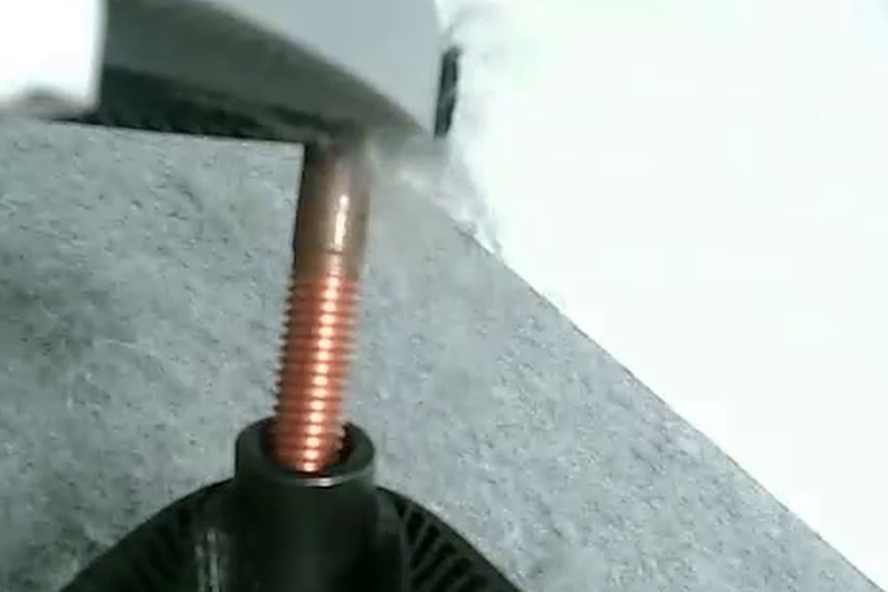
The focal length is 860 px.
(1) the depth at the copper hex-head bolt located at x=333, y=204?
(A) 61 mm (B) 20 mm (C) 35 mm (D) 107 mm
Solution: (D)
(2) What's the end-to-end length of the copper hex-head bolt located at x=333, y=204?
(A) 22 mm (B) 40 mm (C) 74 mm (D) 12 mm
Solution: (B)
